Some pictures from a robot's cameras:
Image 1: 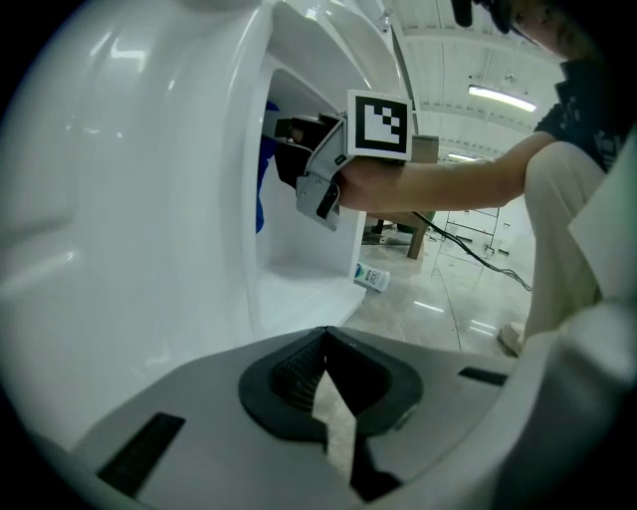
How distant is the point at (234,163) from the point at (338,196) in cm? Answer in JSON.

{"result_cm": 12}

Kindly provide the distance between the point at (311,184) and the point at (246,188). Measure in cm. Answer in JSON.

{"result_cm": 8}

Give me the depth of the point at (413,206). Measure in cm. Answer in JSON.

{"result_cm": 15}

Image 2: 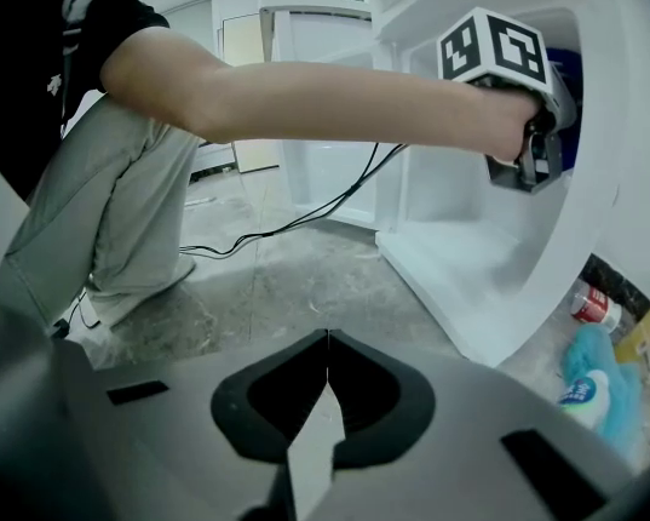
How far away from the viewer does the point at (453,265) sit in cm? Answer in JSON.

{"result_cm": 25}

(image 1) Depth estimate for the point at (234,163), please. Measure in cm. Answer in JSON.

{"result_cm": 9}

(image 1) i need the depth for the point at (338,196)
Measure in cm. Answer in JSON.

{"result_cm": 17}

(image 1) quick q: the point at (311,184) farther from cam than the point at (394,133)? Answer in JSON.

{"result": true}

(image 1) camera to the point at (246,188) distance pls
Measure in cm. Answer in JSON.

{"result_cm": 10}

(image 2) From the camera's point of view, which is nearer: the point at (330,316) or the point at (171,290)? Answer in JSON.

{"result": "point at (330,316)"}

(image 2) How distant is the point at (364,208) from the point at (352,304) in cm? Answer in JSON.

{"result_cm": 22}

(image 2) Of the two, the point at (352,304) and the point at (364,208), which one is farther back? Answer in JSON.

{"result": "point at (364,208)"}

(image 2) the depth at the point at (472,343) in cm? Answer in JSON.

{"result_cm": 17}

